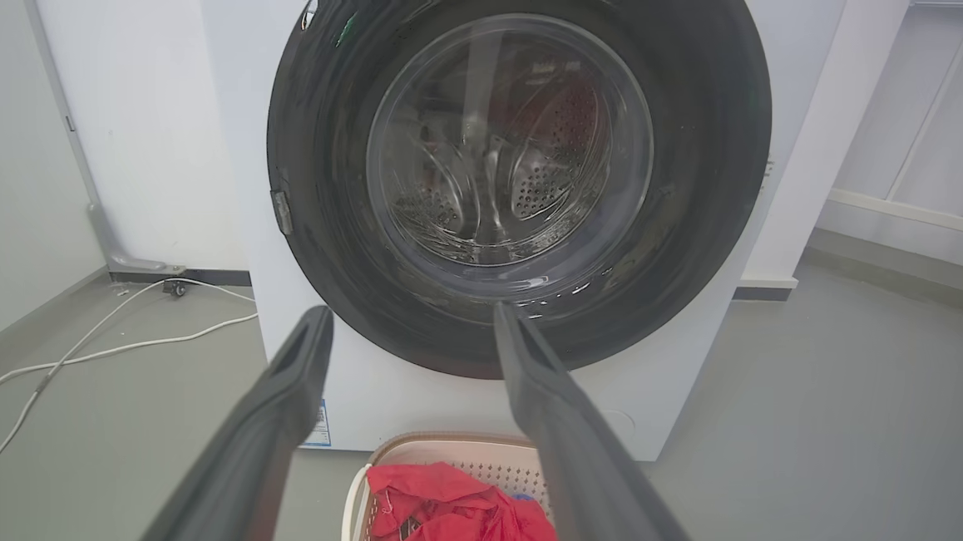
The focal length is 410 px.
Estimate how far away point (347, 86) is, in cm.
38.4
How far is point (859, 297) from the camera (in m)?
1.181
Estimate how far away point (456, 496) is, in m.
0.498
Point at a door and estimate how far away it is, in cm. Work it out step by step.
Pixel: (718, 167)
Opposite edges: (270, 189), (759, 189)
Size in pixels = 759 - 270 = 489 px
Real size ≈ 49.2 cm
Depth = focal length · real size / size in pixels = 410 · 49.2 / 489 = 41.3 cm
